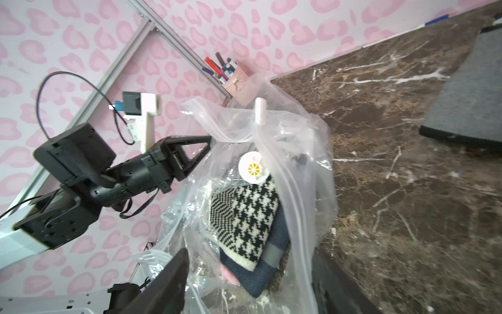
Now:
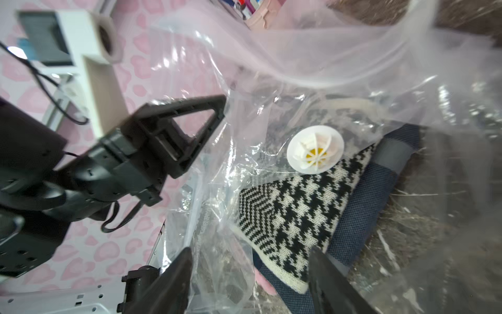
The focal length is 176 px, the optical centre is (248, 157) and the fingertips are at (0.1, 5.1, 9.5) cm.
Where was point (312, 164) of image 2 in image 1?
[252, 173]
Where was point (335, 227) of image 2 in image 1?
[271, 222]
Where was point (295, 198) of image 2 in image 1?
[247, 205]
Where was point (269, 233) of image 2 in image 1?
[230, 231]
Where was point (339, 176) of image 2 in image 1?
[271, 187]
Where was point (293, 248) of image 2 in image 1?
[245, 238]
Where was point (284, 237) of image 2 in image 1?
[239, 231]
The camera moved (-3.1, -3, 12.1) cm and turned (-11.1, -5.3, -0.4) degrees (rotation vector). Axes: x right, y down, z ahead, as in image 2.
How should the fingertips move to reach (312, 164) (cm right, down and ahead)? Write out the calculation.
Same point in image 1: (252, 173)
Lens distortion: small
Without the rotation = (252, 173) rotated by (11.1, 5.3, 0.4) degrees = (268, 139)
Parallax in x = 268 - 312 = -44 px
Pixels from centre = 268 - 248 = 20 px
Depth = (focal length · move right - pixels from centre · move ahead) / parallax = (176 · (-3.1) - 20 · 12.1) / (-44) = (-545.6 - 242) / (-44) = -787.6 / (-44) = 17.9 cm
Right of the camera = (x - centre x) · depth / focal length = (312 - 248) · 17.9 / 176 = 6.5 cm
Down from the camera = (y - centre y) · depth / focal length = (164 - 157) · 17.9 / 176 = 0.7 cm
From the fingertips = (right, down, depth) - fingertips = (6.5, 0.7, 17.9) - (0.1, 5.1, 9.5) = (6.4, -4.4, 8.4) cm
Between the fingers? no
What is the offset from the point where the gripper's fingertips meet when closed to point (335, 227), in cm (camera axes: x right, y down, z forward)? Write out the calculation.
Same point in image 1: (271, 222)
Lens distortion: small
Without the rotation = (271, 222) rotated by (11.1, 5.3, 0.4) degrees = (286, 186)
Parallax in x = 286 - 335 = -49 px
Pixels from centre = 286 - 248 = 38 px
Depth = (focal length · move right - pixels from centre · move ahead) / parallax = (176 · (-3.1) - 38 · 12.1) / (-49) = (-545.6 - 459.8) / (-49) = -1005.4 / (-49) = 20.5 cm
Right of the camera ≈ 10.2 cm
Down from the camera ≈ 7.6 cm
From the fingertips = (right, down, depth) - fingertips = (10.2, 7.6, 20.5) - (0.1, 5.1, 9.5) = (10.1, 2.5, 11.0) cm
Between the fingers? no
